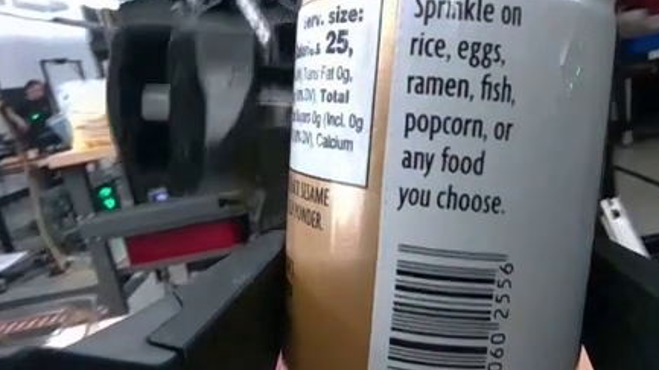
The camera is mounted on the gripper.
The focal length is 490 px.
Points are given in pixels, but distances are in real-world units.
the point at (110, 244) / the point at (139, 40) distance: 243.8 cm.
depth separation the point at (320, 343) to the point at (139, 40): 9.5 cm.
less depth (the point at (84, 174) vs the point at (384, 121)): The point at (384, 121).
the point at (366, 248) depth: 7.7 cm.
